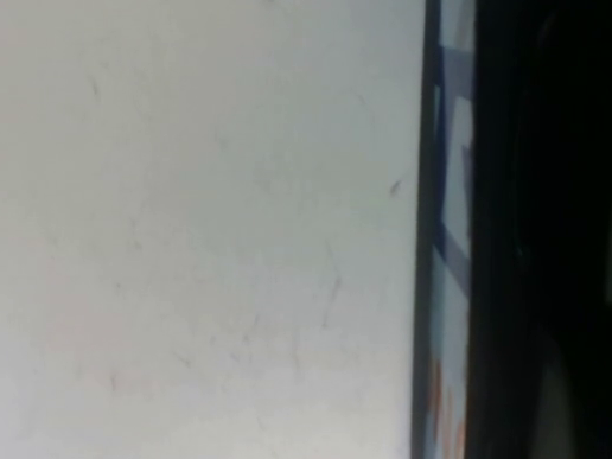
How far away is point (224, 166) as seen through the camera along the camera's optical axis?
147 millimetres

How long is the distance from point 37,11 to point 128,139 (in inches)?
1.13

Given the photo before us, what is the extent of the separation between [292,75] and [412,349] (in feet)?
0.210

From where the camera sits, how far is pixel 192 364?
0.524 feet

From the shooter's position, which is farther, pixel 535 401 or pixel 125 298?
pixel 125 298

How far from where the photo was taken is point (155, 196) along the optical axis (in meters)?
0.149

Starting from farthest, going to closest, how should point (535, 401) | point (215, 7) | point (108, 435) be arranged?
point (108, 435) → point (215, 7) → point (535, 401)

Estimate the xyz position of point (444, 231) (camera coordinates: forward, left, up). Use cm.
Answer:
(14.1, -2.7, 0.0)

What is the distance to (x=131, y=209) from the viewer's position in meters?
0.150

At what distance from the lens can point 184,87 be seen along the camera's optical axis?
0.469 feet

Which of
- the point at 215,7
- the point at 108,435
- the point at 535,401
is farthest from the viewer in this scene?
the point at 108,435

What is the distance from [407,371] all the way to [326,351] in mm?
18

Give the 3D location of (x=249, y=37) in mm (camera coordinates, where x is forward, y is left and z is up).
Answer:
(140, 11, 37)

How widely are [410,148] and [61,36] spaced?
0.234 ft

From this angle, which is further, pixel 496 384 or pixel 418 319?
pixel 418 319

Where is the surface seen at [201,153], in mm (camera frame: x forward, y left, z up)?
(146, 21, 15)

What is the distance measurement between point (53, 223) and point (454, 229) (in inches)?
3.22

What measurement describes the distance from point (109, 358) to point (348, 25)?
87 millimetres

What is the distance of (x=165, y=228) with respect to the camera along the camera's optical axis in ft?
0.495

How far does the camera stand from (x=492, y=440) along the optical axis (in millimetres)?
126

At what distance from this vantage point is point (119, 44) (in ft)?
0.463

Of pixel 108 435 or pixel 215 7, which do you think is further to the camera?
pixel 108 435

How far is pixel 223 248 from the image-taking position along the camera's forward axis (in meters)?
0.152
